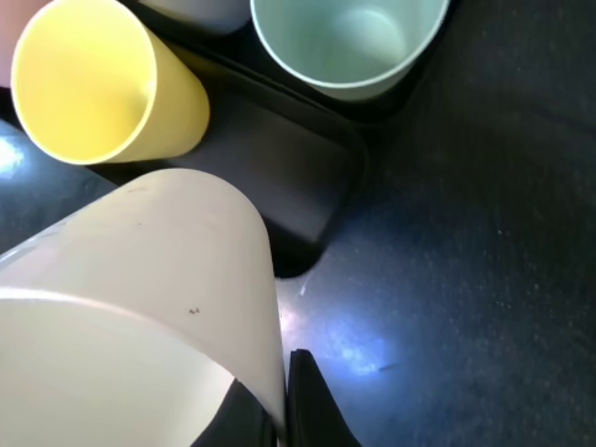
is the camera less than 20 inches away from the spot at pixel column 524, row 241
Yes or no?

yes

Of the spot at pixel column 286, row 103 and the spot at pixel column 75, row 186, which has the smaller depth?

spot at pixel column 286, row 103

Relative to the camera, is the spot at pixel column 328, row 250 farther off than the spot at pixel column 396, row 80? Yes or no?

yes

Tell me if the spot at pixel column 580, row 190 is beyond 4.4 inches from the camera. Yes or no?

yes

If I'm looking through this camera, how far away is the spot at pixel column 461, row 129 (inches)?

8.9

